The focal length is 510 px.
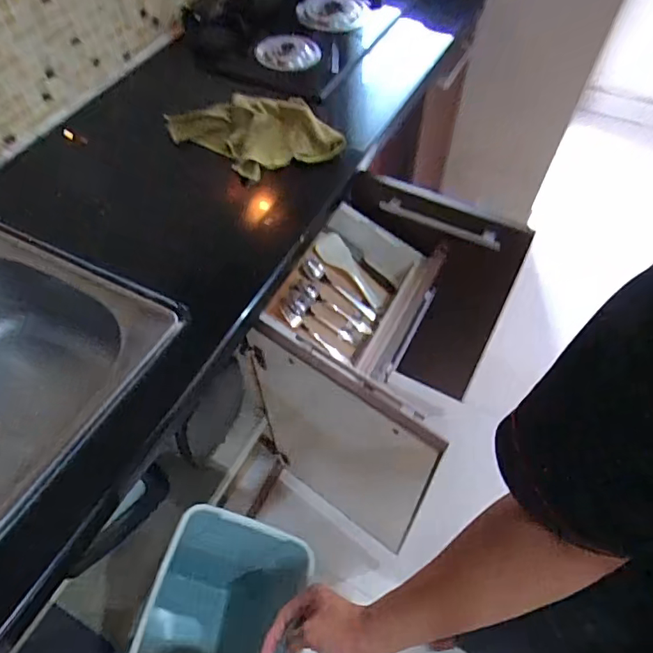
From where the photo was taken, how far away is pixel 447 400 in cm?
152.1

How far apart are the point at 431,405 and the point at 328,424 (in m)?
0.659

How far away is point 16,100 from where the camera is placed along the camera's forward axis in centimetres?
94.8

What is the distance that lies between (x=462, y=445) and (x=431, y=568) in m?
1.068

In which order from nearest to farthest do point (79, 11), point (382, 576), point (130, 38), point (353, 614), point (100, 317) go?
point (353, 614) → point (100, 317) → point (79, 11) → point (130, 38) → point (382, 576)

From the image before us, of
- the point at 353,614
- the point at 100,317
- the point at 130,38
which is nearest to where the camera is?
the point at 353,614

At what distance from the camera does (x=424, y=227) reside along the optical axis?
1.038 metres

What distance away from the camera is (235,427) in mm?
1100

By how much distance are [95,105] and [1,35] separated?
0.250m

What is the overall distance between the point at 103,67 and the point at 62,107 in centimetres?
13.6

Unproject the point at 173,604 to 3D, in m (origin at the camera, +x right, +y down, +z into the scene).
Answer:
(-0.233, 0.424, 0.770)

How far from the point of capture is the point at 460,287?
1044mm

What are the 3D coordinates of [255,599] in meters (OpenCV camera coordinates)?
(-0.126, 0.486, 0.902)

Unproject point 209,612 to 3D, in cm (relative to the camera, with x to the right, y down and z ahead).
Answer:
(-18.5, 45.1, 79.7)

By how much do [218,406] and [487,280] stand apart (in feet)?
2.028

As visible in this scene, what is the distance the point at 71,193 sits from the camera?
1168 mm

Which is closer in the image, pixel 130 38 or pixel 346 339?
pixel 346 339

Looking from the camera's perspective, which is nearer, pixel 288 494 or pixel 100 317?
pixel 100 317

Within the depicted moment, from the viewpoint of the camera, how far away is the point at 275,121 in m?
0.952

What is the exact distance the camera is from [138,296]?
0.742m

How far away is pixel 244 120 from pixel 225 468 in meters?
0.712

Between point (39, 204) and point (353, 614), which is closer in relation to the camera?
point (353, 614)

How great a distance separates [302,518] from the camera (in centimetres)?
136.0
